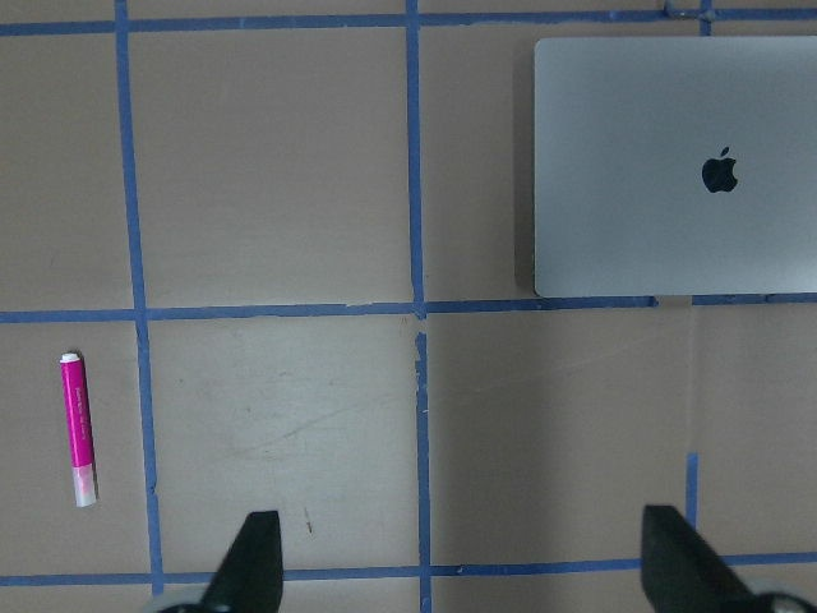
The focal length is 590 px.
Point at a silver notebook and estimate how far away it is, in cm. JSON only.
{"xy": [677, 166], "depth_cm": 49.3}
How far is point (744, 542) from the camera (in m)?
0.54
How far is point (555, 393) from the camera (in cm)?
51.6
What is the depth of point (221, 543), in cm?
51.5
